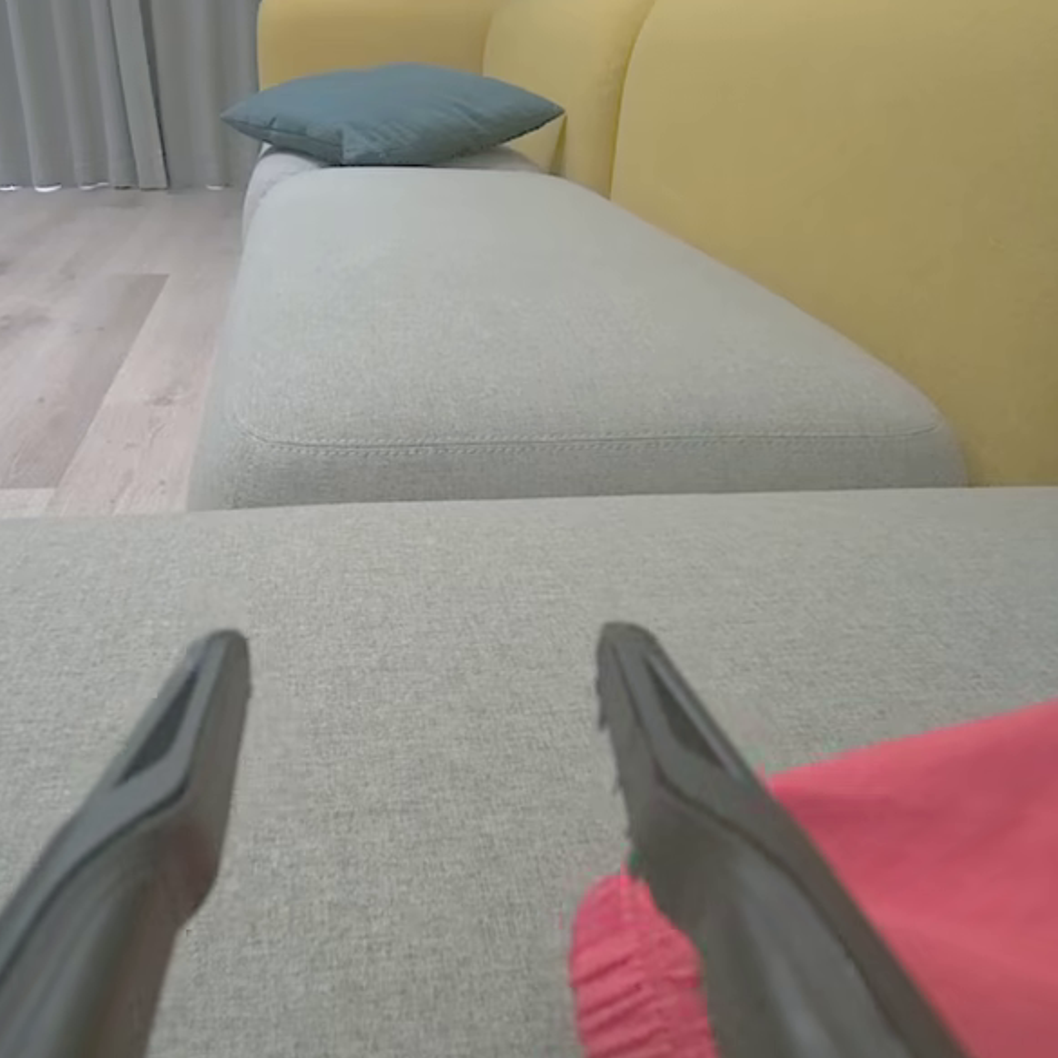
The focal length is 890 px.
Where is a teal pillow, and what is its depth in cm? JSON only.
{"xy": [396, 111], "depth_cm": 153.0}
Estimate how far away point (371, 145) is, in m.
1.491
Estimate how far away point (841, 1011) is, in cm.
6.1
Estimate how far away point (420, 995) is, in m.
0.198
